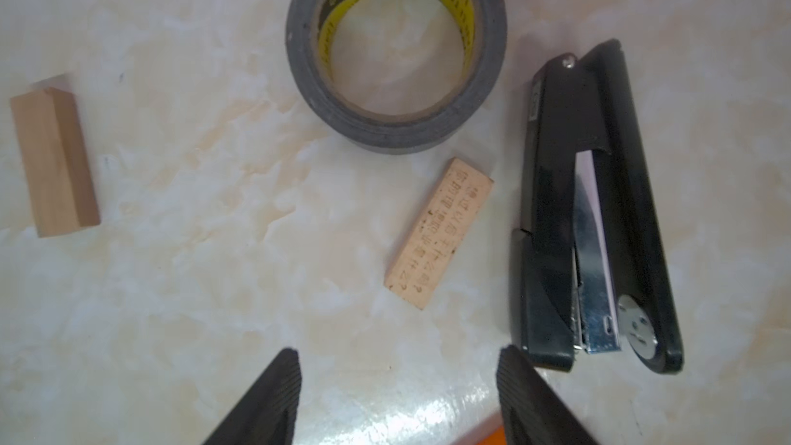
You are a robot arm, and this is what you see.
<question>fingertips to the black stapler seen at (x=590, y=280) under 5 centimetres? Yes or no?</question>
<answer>No</answer>
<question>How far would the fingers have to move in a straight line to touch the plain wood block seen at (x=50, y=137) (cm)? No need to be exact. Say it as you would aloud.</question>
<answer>Twenty-two centimetres</answer>
